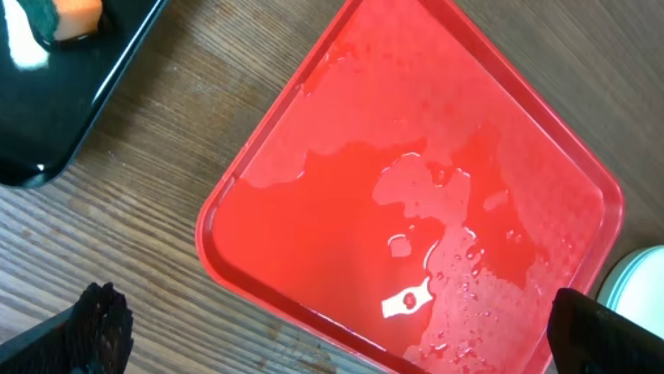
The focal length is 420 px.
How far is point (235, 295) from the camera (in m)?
0.33
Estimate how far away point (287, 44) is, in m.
0.33
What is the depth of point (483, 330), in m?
0.43
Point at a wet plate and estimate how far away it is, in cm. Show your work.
Location: (412, 206)
Edges: (337, 343), (520, 77)
Size in pixels = √((520 - 337)² + (343 - 77)²) = 323 px
Actual size ≈ 29.7 cm
Distance = focal length · actual size / size in pixels = 420 · 29.7 / 323 = 38.6 cm
